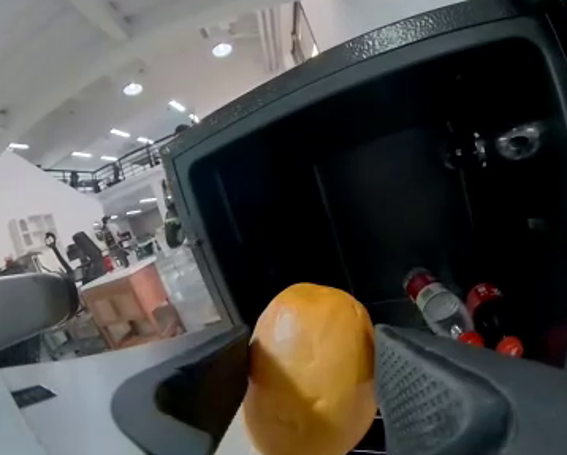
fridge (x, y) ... [369, 181]
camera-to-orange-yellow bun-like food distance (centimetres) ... 9.7
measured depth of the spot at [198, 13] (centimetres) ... 170.7
